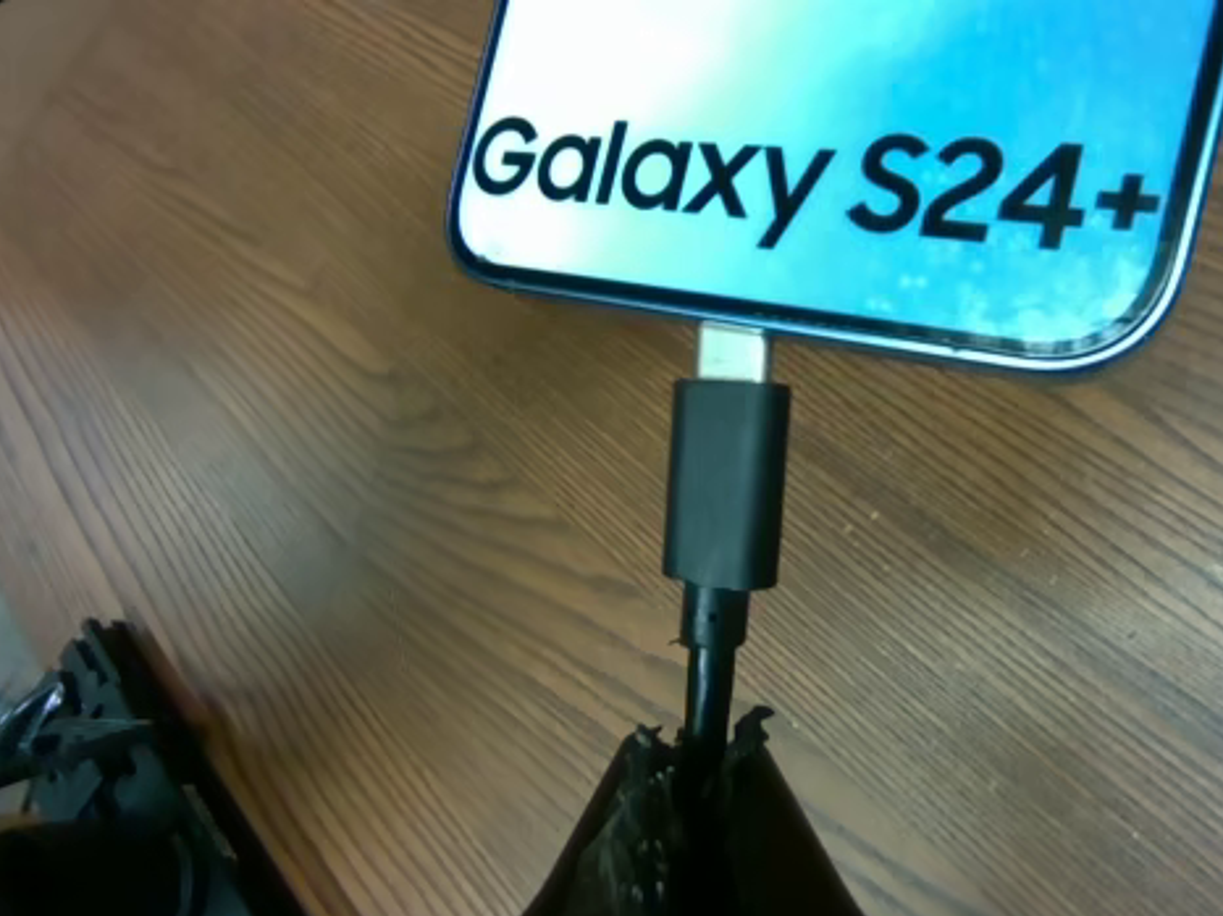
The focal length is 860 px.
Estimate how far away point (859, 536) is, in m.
0.31
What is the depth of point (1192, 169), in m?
0.07
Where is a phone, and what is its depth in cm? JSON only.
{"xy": [891, 174], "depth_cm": 7.4}
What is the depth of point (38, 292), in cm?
58.3
